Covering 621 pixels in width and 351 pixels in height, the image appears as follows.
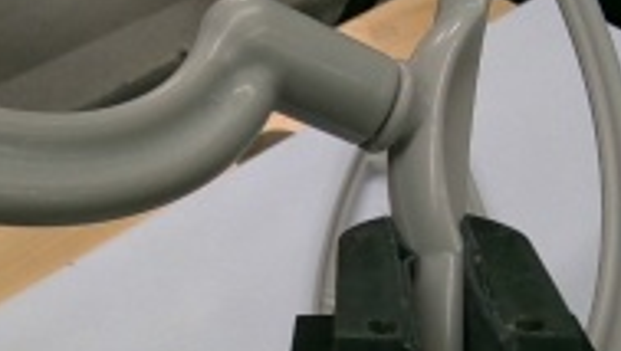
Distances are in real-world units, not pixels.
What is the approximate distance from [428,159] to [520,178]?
0.342 meters

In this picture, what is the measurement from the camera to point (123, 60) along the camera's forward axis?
1.594 m

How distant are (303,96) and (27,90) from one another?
5.183 ft

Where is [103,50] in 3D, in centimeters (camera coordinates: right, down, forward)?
(-45.2, -27.1, 162.6)

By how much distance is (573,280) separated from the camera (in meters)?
0.361

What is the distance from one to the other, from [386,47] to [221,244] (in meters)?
0.231

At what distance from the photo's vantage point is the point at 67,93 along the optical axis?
1.528 m

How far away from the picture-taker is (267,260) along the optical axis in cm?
39.0

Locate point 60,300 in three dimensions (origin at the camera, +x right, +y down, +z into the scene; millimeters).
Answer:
(-133, 67, 385)

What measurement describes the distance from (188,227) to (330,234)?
8.3cm

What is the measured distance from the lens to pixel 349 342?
71 millimetres

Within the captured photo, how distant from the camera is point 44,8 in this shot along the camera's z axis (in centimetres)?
176.7

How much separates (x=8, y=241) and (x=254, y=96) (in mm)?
407

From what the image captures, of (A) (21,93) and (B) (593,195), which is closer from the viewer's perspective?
(B) (593,195)

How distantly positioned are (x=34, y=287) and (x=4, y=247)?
0.063 meters

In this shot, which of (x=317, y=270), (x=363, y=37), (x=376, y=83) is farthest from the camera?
(x=363, y=37)

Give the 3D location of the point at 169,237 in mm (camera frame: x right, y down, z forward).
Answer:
(-79, 36, 409)

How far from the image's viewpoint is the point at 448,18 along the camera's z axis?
102 millimetres

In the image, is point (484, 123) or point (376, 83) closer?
point (376, 83)

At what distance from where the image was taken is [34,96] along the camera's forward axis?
1.531 meters

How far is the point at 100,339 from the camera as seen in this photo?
0.364 metres

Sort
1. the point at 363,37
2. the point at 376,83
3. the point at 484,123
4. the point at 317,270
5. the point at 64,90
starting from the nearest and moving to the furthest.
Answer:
the point at 376,83 < the point at 317,270 < the point at 484,123 < the point at 363,37 < the point at 64,90

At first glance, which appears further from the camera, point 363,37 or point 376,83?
point 363,37
